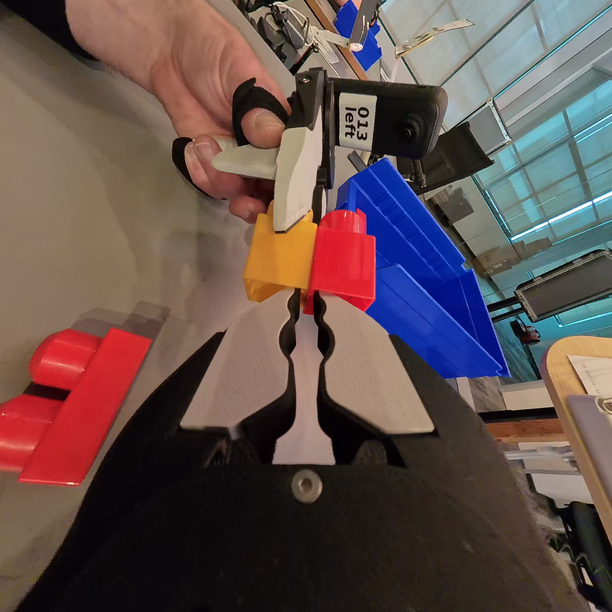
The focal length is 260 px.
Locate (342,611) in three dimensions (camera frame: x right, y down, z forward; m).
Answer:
(0.005, 0.044, 0.037)

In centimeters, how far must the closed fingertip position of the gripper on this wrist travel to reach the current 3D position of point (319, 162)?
8.4

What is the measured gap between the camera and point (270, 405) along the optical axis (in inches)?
2.74

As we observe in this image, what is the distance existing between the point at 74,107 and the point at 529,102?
5679 mm

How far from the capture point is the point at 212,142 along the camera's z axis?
16.7cm

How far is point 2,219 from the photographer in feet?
0.45

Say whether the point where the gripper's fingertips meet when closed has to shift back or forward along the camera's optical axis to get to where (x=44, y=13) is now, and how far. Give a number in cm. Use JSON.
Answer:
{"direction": "forward", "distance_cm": 2.9}

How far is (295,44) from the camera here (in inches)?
34.21

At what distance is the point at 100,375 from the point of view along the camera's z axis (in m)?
0.12

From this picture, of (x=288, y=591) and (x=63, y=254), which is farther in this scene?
(x=63, y=254)

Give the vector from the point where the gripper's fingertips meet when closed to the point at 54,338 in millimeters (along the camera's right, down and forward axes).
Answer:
(-113, 22, -30)

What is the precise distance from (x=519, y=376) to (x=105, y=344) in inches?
237.14

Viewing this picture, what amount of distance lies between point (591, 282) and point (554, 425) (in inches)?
63.23

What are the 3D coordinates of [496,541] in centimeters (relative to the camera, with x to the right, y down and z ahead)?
(3.2, 4.0, 4.3)

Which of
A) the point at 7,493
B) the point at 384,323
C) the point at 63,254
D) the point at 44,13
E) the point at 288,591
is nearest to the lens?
the point at 288,591

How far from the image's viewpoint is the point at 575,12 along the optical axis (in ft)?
10.55

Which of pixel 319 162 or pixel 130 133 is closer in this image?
pixel 319 162

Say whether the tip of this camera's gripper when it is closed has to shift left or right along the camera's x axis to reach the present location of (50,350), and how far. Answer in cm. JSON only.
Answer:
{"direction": "left", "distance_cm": 11.2}

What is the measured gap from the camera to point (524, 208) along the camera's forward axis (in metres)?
4.93

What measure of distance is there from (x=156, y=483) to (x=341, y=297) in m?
0.09

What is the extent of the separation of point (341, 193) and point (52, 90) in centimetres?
29.6

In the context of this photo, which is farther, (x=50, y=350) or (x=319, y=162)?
(x=319, y=162)

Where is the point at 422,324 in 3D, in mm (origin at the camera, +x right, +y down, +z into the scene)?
(133, 21, 292)

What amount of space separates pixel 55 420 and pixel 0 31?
0.26 metres

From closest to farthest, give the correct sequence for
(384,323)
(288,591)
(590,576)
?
(288,591) < (384,323) < (590,576)

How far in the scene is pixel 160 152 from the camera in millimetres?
224

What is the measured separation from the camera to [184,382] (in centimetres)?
7.6
